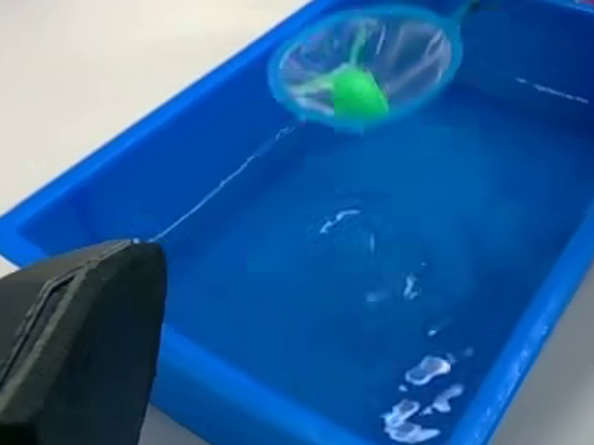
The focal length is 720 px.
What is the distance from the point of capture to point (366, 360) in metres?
0.288

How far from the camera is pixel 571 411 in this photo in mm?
269

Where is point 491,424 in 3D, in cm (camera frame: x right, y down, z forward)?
(5.4, 5.6, 19.1)

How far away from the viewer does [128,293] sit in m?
0.083

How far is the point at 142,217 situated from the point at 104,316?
9.65 inches

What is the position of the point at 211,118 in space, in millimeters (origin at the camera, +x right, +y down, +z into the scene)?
(-37, -45, 328)

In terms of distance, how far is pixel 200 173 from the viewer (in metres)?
0.336

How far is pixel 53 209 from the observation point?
27.4 cm

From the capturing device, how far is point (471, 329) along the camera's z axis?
294mm

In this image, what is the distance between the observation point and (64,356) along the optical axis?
2.55 inches

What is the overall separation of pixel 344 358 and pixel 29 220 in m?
0.130

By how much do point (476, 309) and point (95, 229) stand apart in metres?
0.162

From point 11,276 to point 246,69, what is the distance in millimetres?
269

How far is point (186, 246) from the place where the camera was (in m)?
0.340

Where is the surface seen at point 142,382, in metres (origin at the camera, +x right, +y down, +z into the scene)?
(-0.019, 0.020, 0.088)

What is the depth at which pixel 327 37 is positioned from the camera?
30.4 centimetres
